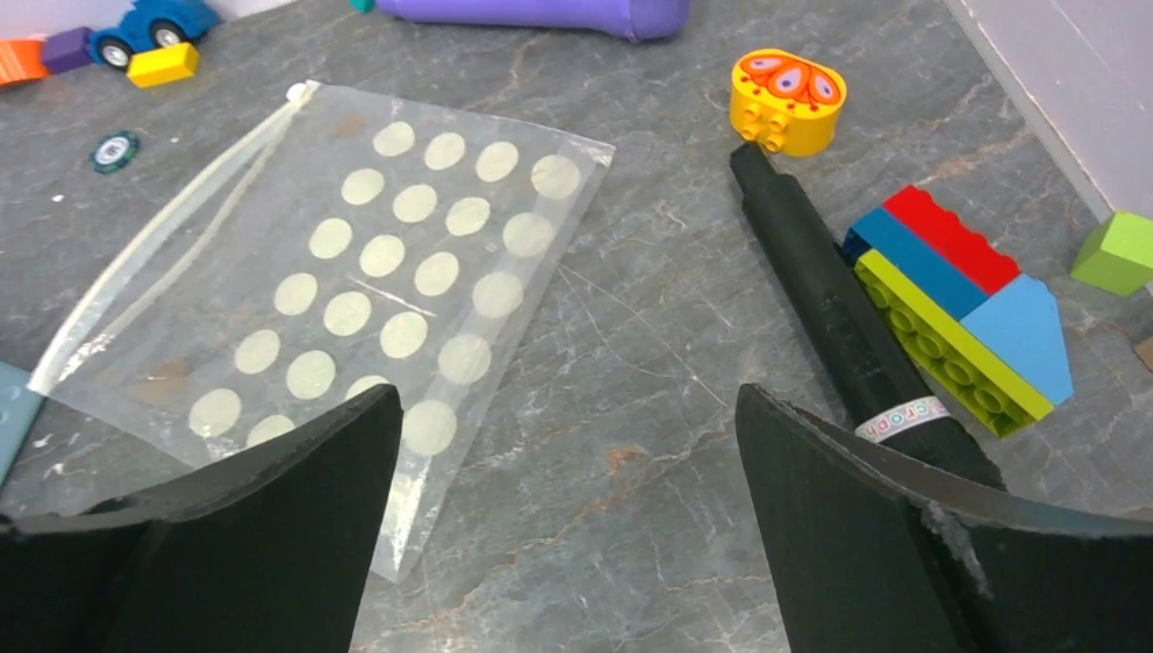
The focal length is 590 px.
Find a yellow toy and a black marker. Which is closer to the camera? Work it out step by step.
Yellow toy: at (790, 91), depth ≈ 31.8 cm
Black marker: at (883, 388), depth ≈ 24.3 cm
Depths: 24.3 < 31.8
Answer: black marker
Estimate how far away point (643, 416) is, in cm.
29.2
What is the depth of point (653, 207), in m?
0.341
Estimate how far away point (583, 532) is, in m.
0.274
